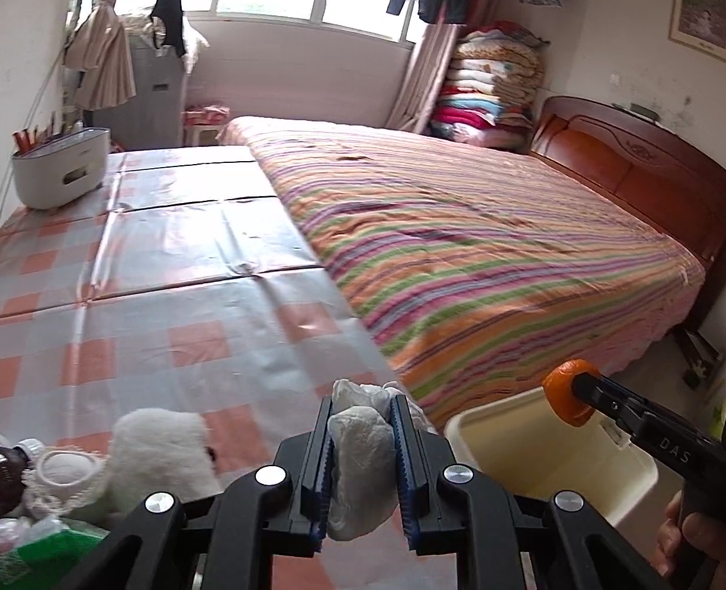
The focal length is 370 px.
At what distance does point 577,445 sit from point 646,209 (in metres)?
1.986

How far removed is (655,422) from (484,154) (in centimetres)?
184.5

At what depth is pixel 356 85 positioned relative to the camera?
257.7cm

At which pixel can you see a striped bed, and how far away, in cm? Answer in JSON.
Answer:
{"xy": [482, 243], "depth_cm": 61.3}

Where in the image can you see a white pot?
(58, 175)

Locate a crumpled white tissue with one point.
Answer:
[357,456]

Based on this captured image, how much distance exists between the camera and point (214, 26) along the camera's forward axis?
184.5cm

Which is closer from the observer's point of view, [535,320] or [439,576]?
[439,576]

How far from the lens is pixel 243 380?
29.3cm

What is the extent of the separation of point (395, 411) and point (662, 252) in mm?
1721

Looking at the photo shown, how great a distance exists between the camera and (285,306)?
388mm

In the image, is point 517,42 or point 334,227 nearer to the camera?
point 334,227

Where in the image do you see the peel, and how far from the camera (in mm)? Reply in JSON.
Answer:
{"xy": [568, 395], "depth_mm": 220}

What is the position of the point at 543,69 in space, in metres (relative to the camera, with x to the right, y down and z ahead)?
(1.409, -1.803, 2.204)

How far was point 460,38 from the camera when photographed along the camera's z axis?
2.360 meters

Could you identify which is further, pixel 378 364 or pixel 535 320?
pixel 535 320

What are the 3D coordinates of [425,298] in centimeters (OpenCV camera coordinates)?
(7.8, 0.5, 45.0)

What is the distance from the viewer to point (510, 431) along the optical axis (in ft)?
1.117

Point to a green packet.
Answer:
(31, 560)

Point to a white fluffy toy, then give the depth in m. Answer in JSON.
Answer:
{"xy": [156, 456], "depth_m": 0.165}

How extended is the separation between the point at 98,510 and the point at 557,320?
2.014 ft

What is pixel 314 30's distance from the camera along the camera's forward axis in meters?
2.180

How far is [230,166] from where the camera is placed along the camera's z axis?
29.87 inches
